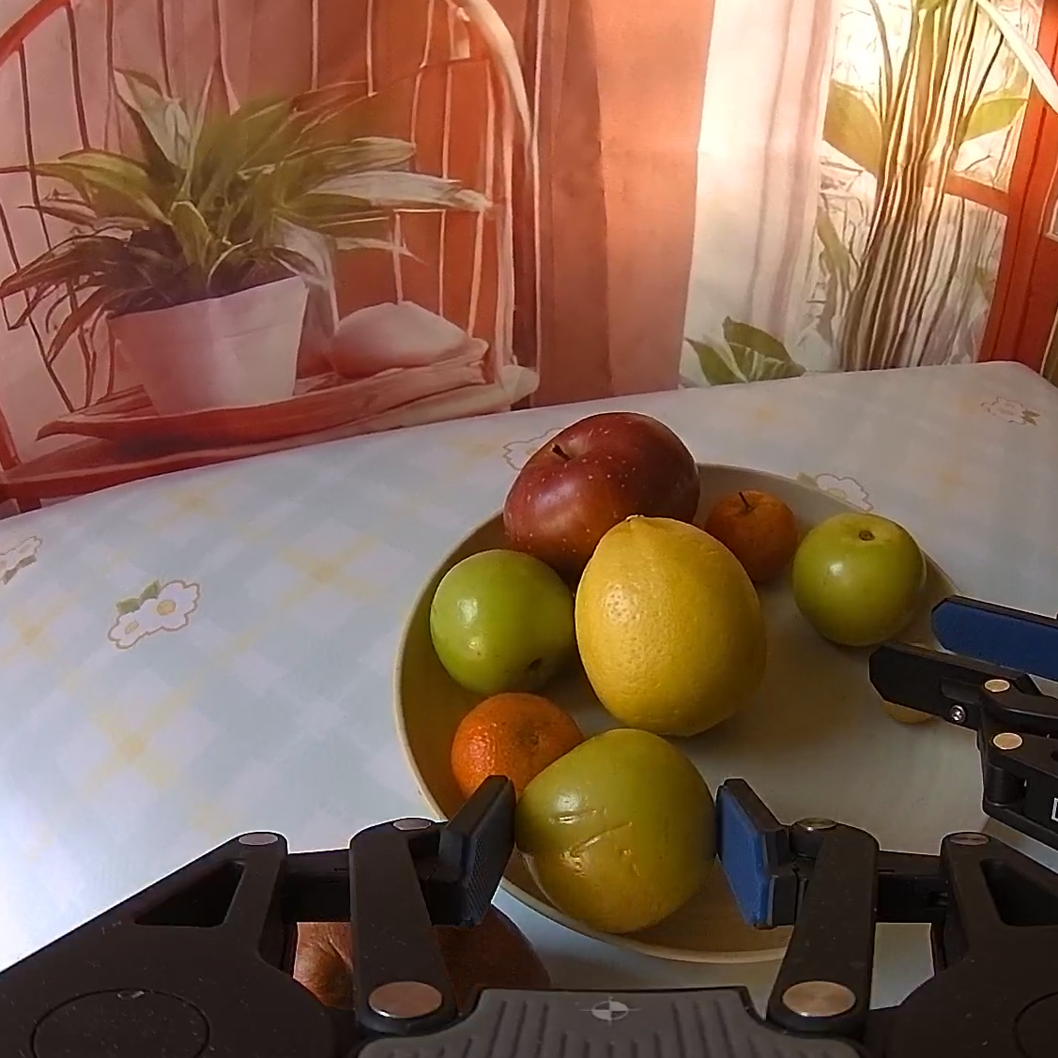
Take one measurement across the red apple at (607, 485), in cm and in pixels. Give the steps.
Real size ≈ 6.9 cm
Endpoints: (507, 541), (684, 443)
Size in pixels = √((684 - 507)² + (541 - 443)²) = 202 px
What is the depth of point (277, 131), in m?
0.290
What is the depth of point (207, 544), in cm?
28.6
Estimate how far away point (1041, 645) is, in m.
0.188
